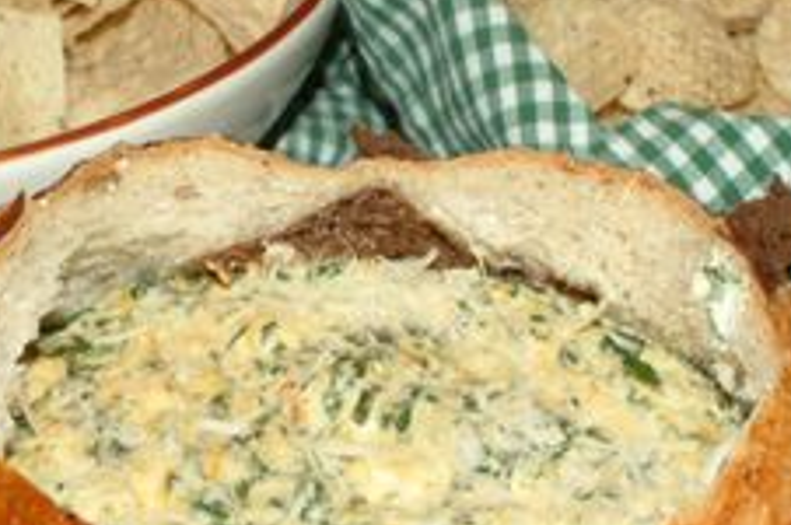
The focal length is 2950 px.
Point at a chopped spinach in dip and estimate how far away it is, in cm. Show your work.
Pixel: (376, 432)
Edge pixels: (19, 404), (719, 460)
Span in pixels = sqrt((719 - 19)**2 + (460 - 404)**2) = 702 px
True span ~ 17.1 cm
Depth = focal length * true span / span in pixels = 2950 * 17.1 / 702 = 71.9 cm
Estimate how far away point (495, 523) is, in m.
0.70
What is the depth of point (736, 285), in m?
0.73
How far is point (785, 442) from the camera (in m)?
0.69
